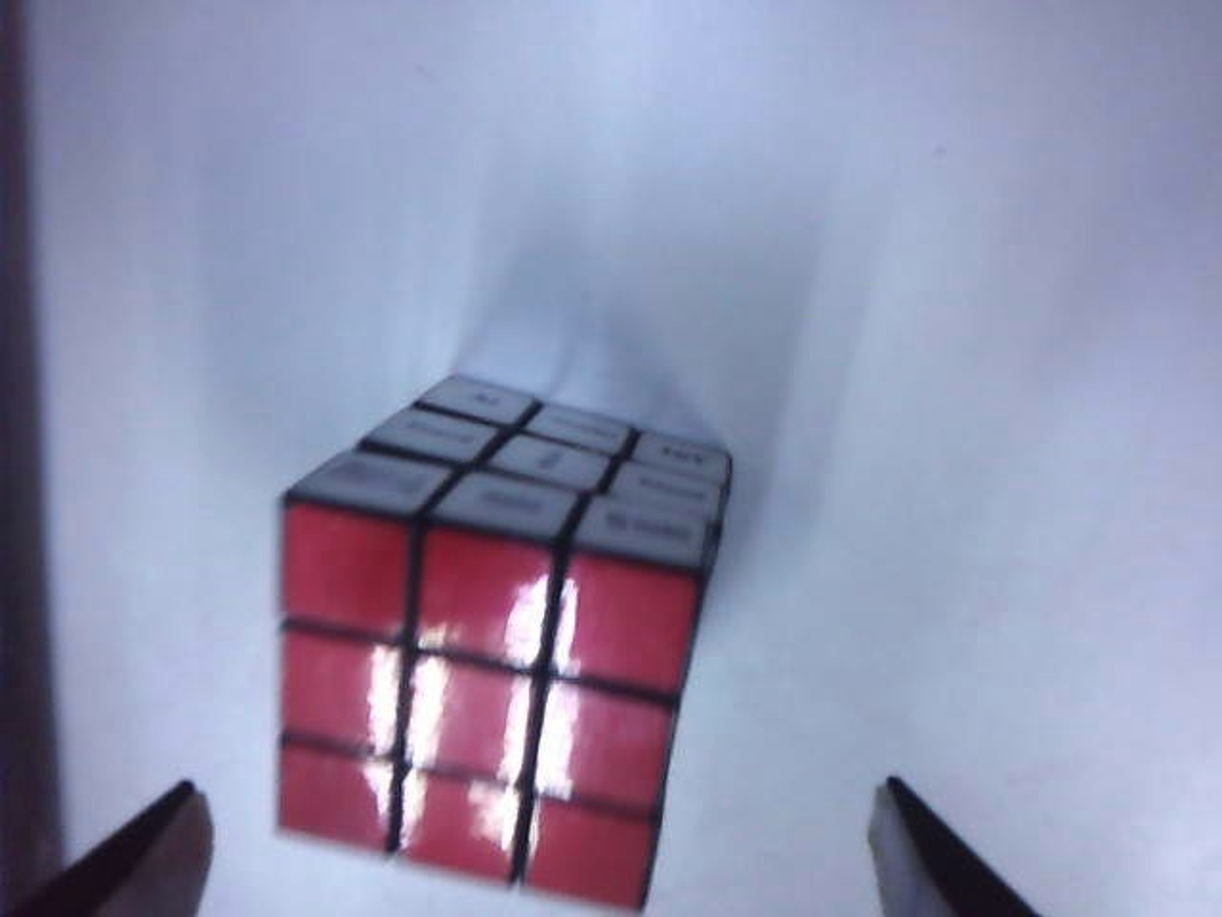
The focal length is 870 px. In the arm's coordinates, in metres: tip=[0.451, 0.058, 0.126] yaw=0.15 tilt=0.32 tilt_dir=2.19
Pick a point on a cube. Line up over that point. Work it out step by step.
Cube: pixel (493, 568)
Spot straight below the gripper: (587, 681)
Gap right in the image ≈ -0.013 m
Gap up in the image ≈ 0.016 m
Image right, in the arm's axes = (cos(yaw), sin(yaw)) = (cos(0.15), sin(0.15)) = (0.989, 0.149)
Image up, in the arm's axes = (-sin(yaw), cos(yaw)) = (-0.149, 0.989)
Move = gap right * image right + gap up * image up = -0.013 * (0.989, 0.149) + 0.016 * (-0.149, 0.989) = (-0.015, 0.014) m
Target = tip + move = (0.451, 0.058) + (-0.015, 0.014) = (0.436, 0.072) m
Length of the move = sqrt((-0.015)^2 + 0.014^2) = 0.021 m
Lined up already (within 0.02 m)? 0.021 >= 0.02, so no
